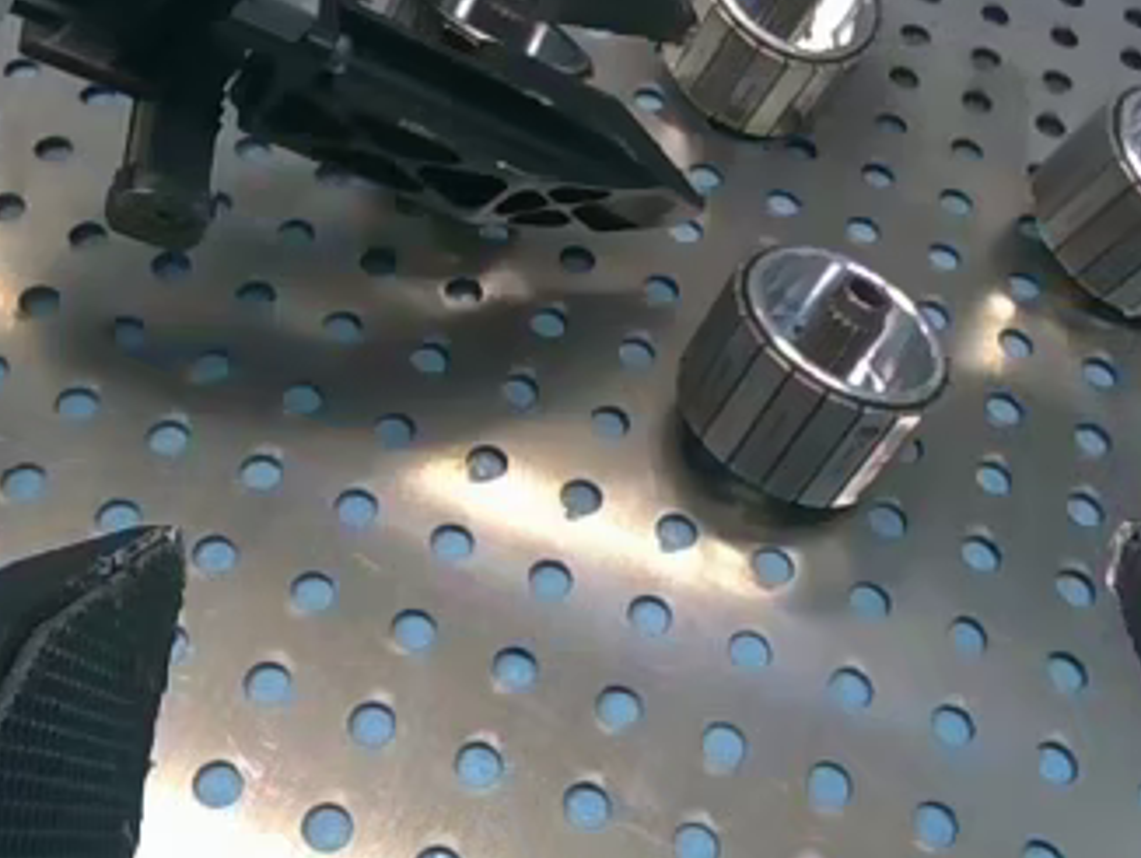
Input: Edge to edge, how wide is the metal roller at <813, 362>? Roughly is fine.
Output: 4 centimeters.
